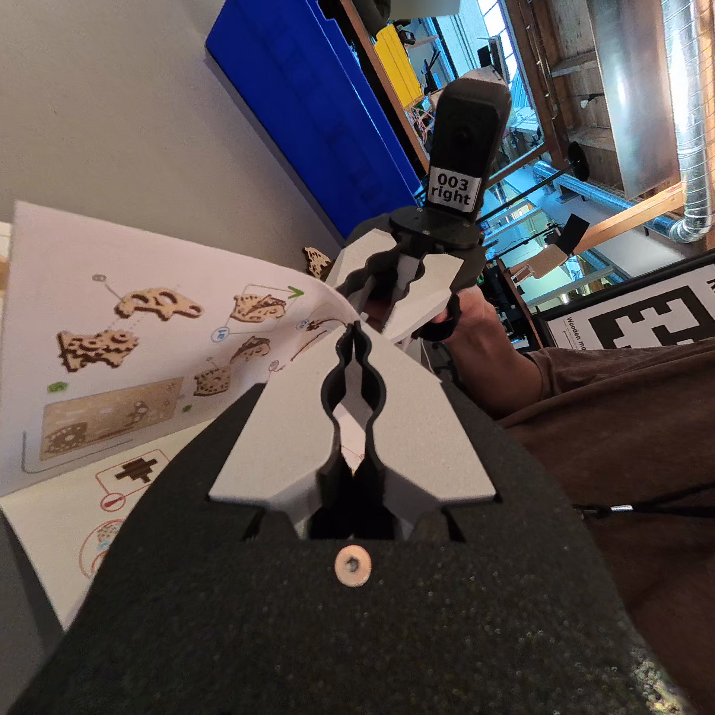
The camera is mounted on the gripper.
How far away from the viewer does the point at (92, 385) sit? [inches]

3.4

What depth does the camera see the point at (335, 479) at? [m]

0.077

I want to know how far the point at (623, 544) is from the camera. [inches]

10.5

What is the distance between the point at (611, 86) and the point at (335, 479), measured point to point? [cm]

477.3

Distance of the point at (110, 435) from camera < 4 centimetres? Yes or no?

No

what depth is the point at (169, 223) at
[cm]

17.5

